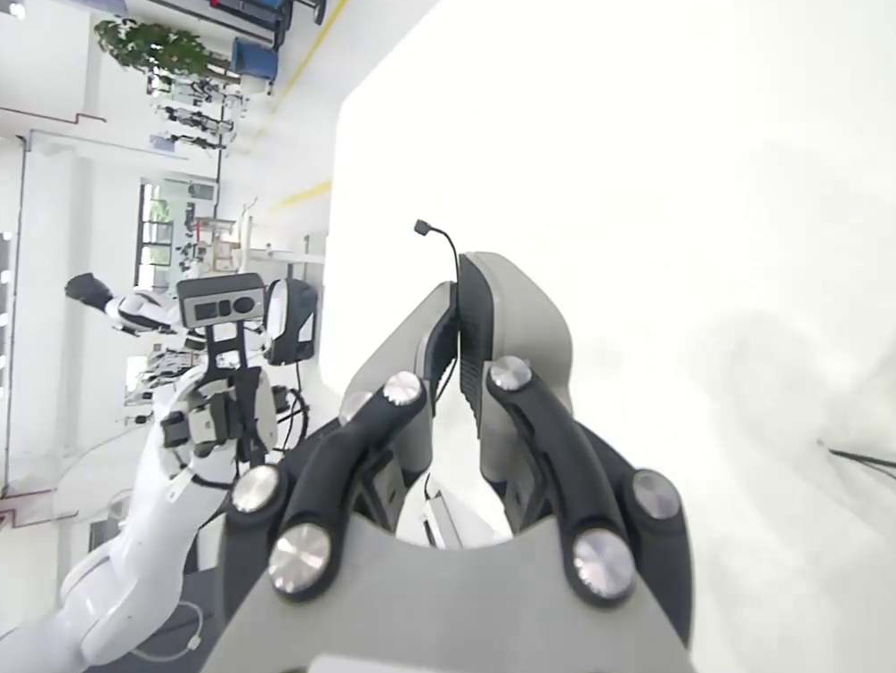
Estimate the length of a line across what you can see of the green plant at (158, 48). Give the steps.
Actual size ≈ 50.0 cm
Edge pixels: (155, 71), (163, 25)
Apparent size = √((163 − 155)² + (71 − 25)²) = 47 px
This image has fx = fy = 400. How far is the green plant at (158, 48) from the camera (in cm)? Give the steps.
Depth = focal length × actual size ÷ apparent size = 400 × 50.0 ÷ 47 = 425.5 cm
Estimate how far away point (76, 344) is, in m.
4.794
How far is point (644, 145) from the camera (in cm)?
26.2
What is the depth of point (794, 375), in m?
0.190
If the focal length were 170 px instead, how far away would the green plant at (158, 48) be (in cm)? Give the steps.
Depth = focal length × actual size ÷ apparent size = 170 × 50.0 ÷ 47 = 180.9 cm
